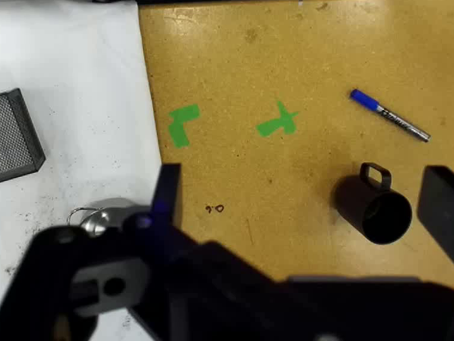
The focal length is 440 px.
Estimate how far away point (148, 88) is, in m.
0.649
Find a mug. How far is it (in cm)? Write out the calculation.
Position in the image: (357, 198)
Edges: (351, 175), (397, 239)
Apparent span = sqrt((397 - 351)**2 + (239 - 175)**2) = 79 px
True span ~ 11.8 cm
Depth = focal length * true span / apparent span = 440 * 11.8 / 79 = 65.7 cm
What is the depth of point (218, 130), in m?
0.684
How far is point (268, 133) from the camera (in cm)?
69.9
